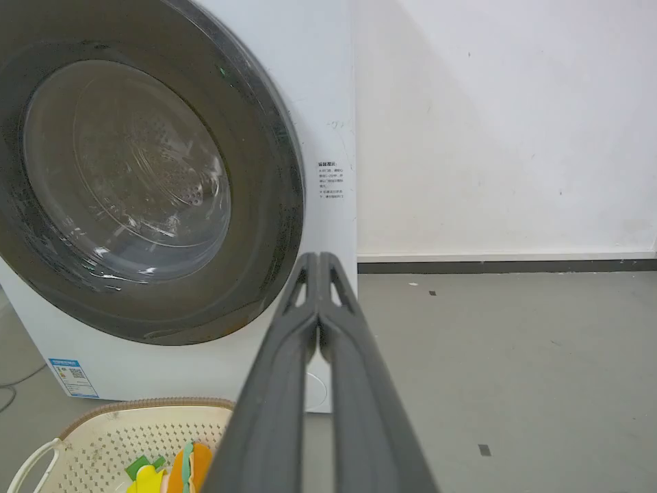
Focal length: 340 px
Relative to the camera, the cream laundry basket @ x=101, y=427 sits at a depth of 50.0 cm.
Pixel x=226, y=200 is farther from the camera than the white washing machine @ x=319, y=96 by 10.5 cm.
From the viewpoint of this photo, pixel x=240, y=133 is 36.6 cm away.
